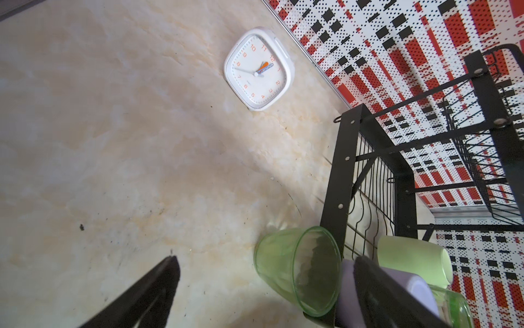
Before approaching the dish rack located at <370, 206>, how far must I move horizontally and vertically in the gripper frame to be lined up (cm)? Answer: In the end effector's frame, pointing the fingers straight at the dish rack located at <370, 206> calls for a shift of 24.6cm right and 19.0cm down.
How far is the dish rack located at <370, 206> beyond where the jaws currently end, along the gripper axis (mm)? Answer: Still 275mm.
